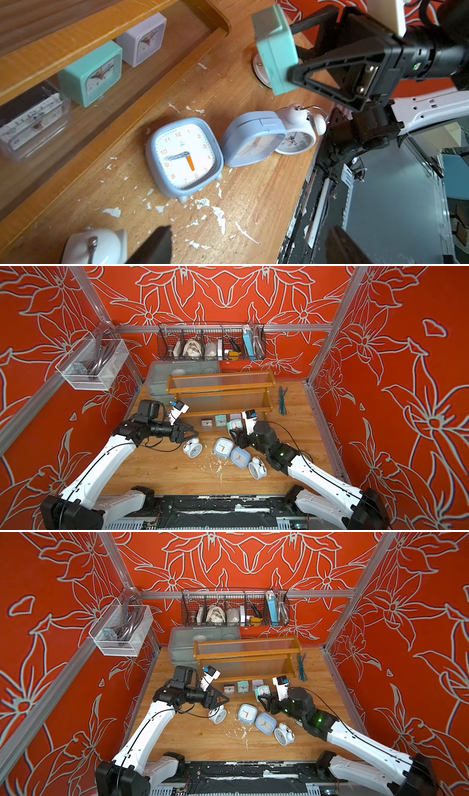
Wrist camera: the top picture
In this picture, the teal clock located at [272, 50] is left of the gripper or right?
Right for the teal clock located at [272, 50].
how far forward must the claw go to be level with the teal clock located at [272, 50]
About 14.1 centimeters, forward only.
